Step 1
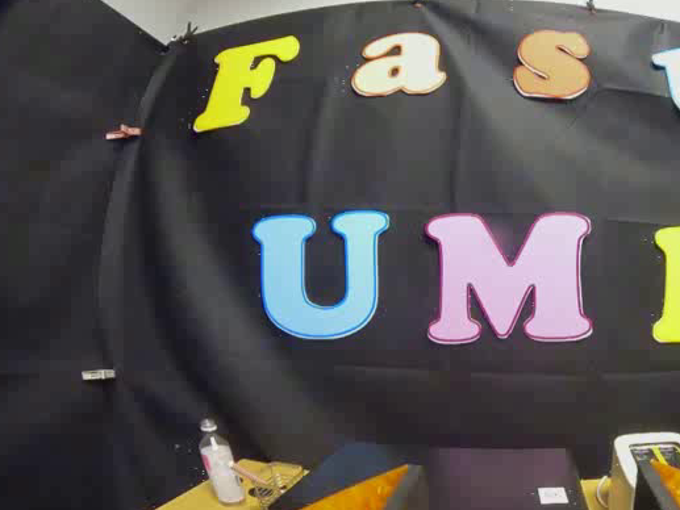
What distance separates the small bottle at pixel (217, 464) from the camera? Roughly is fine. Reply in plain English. The small bottle at pixel (217, 464) is at a depth of 65 cm.
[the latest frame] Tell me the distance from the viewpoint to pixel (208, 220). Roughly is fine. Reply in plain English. Pixel (208, 220) appears at a camera distance of 107 cm.
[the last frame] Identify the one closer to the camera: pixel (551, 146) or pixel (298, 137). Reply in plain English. Looking at pixel (551, 146) and pixel (298, 137), what sits nearer the lens is pixel (551, 146).
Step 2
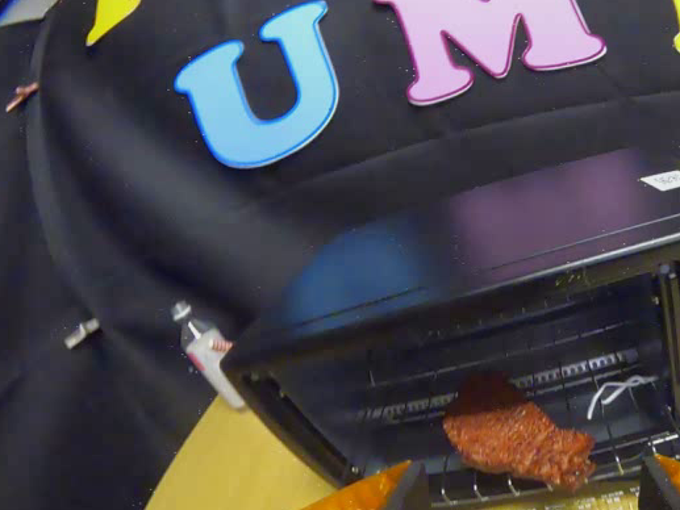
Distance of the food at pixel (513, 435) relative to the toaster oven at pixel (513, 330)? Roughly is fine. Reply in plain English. Measured point to point, the toaster oven at pixel (513, 330) and the food at pixel (513, 435) are 17 cm apart.
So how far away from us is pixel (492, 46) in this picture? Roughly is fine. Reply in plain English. From the lens, pixel (492, 46) is about 63 cm away.
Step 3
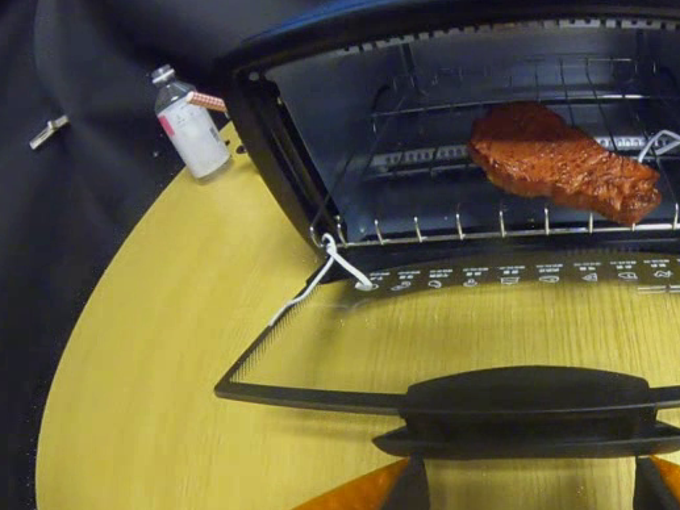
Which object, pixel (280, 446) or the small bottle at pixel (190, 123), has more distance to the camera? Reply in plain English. As for pixel (280, 446) and the small bottle at pixel (190, 123), the farther away is the small bottle at pixel (190, 123).
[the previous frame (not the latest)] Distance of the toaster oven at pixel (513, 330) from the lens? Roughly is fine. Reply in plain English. The distance from the camera to the toaster oven at pixel (513, 330) comes out to 35 cm.
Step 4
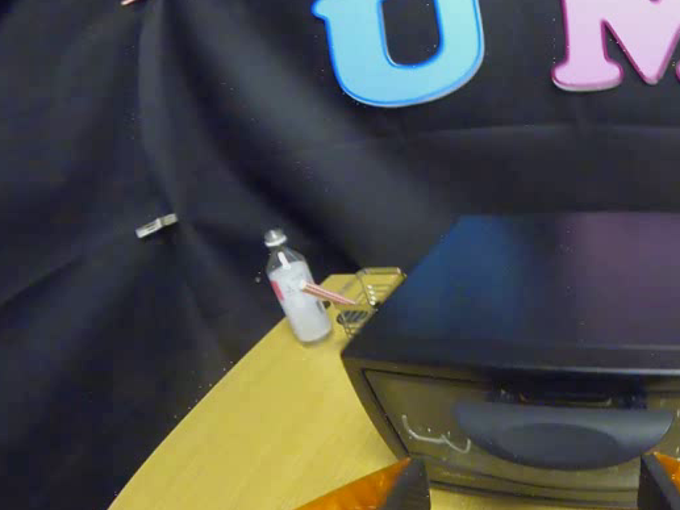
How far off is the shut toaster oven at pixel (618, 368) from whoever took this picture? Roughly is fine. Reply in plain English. From the lens, the shut toaster oven at pixel (618, 368) is about 16 cm away.
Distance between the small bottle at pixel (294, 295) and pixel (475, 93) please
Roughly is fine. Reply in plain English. The distance of the small bottle at pixel (294, 295) from pixel (475, 93) is about 47 cm.
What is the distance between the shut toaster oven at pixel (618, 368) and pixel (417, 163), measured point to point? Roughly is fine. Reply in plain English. From the shut toaster oven at pixel (618, 368) to pixel (417, 163) it is 65 cm.
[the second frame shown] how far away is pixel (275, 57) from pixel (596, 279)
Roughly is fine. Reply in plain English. The estimated distance from pixel (275, 57) to pixel (596, 279) is 76 cm.
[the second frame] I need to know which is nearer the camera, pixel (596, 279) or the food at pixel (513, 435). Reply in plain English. Of the food at pixel (513, 435) and pixel (596, 279), the one nearer the lens is pixel (596, 279).
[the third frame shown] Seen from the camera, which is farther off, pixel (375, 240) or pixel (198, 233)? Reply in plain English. Ranking pixel (375, 240) and pixel (198, 233) by depth, the farther comes out as pixel (198, 233).
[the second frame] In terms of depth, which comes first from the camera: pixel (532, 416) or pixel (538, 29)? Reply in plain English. Checking pixel (532, 416) against pixel (538, 29), the one with less depth is pixel (532, 416).
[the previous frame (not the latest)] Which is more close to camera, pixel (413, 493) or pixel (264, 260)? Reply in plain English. Looking at pixel (413, 493) and pixel (264, 260), the camera sits closer to pixel (413, 493).
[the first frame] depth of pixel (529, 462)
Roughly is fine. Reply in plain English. Judging by eye, pixel (529, 462) is 41 cm from the camera.
